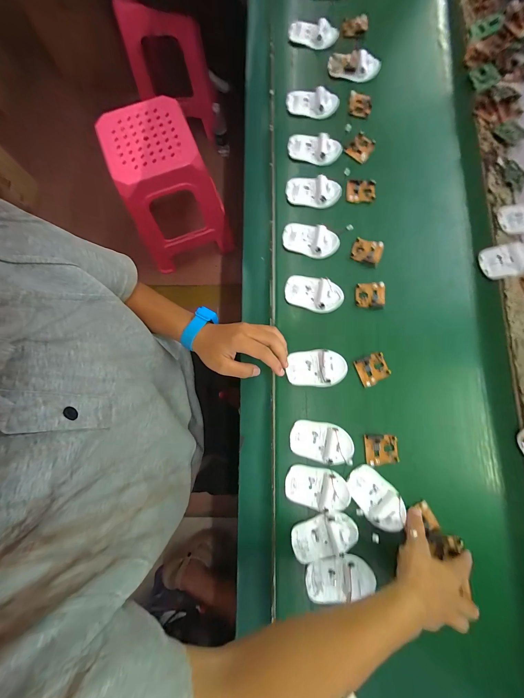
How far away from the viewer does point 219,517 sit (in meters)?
1.12

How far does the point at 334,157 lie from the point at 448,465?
0.76 meters

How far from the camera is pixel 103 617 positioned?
0.21m

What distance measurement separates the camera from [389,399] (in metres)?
0.78

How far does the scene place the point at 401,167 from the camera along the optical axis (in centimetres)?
50.6

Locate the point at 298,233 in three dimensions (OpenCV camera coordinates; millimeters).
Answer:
(67, -211, 484)

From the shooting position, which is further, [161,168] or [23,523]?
[161,168]

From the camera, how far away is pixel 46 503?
0.659ft

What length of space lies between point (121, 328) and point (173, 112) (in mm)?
961

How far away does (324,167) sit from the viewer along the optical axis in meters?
0.52

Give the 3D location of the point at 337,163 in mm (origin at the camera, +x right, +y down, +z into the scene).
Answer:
(147, -359, 511)

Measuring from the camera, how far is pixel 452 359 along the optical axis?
0.66 meters

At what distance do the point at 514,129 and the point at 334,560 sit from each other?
2.812 ft

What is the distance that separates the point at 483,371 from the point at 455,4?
0.84 metres

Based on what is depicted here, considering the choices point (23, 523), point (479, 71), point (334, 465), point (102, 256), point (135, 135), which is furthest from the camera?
point (135, 135)

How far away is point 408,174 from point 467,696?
3.451ft

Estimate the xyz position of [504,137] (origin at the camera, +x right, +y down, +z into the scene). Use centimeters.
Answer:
(47.9, -41.7, 52.1)

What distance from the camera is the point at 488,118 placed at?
1.740ft

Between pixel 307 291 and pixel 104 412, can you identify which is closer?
pixel 104 412

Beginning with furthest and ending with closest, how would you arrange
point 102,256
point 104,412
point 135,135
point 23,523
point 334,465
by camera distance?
1. point 135,135
2. point 334,465
3. point 102,256
4. point 104,412
5. point 23,523

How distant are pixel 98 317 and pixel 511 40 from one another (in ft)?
3.03

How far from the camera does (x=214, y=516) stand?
1120mm

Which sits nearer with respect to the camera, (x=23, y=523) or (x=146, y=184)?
(x=23, y=523)
